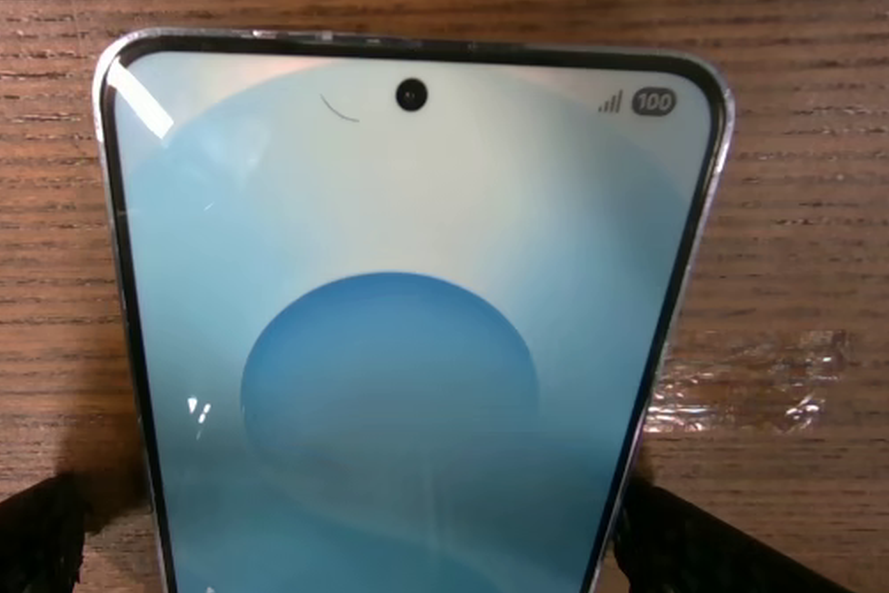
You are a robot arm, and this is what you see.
Question: The phone at pixel (x=408, y=207) is the target. How far do I shift sideways and vertically to align? I need it in mm. Use signs: + is right and down.
Answer: [+7, -53]

Question: What is the depth value of the phone at pixel (x=408, y=207)? I need it in mm.
Answer: 68

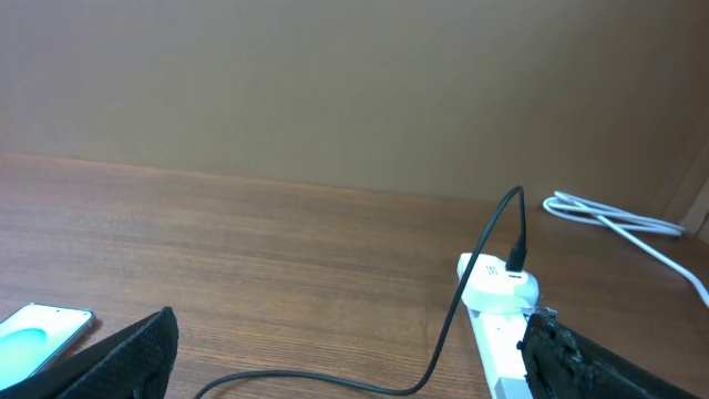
Question: The phone at pixel (x=40, y=330) is the target. How far do I shift sideways and vertically to align? I need it in mm. Count right and down as positive.
Answer: [-261, +153]

Question: What is the depth value of the phone at pixel (x=40, y=330)? I need it in mm.
Answer: 298

